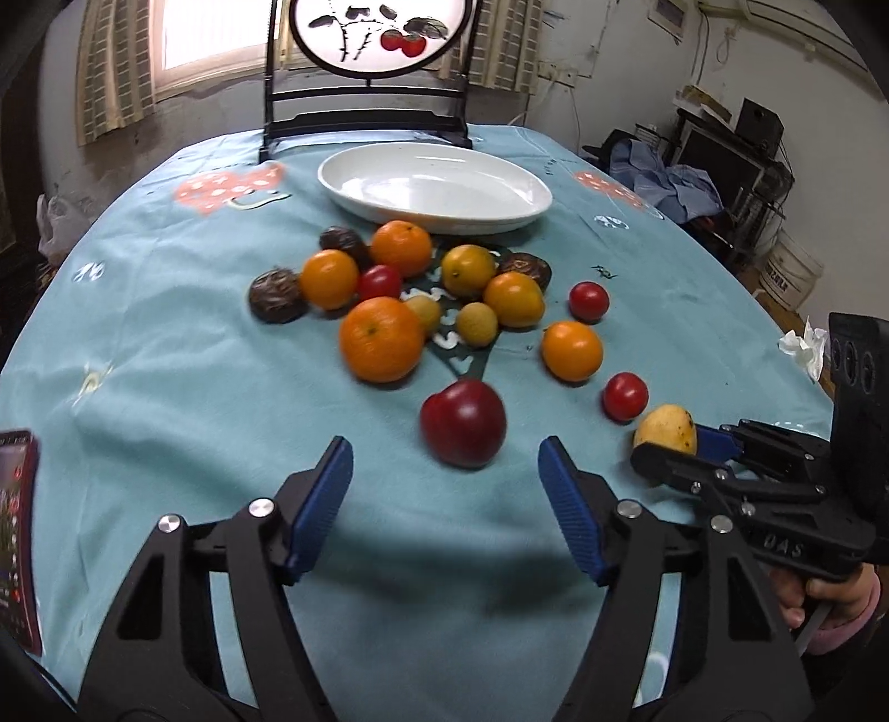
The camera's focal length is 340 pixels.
Q1. Quick one: is the plum under 0.67 in wide? (Y/N)
A1. N

Q2. How far does the plum seen at (463, 422) sit from the dish seen at (434, 186)? Give it in inches. Tell me briefly.
A2. Somewhere around 12.7 in.

Q3. Which of these is closer to the viewer: the worktop or the dish? Answer in a sentence.
A3. Pretty sure it's the worktop.

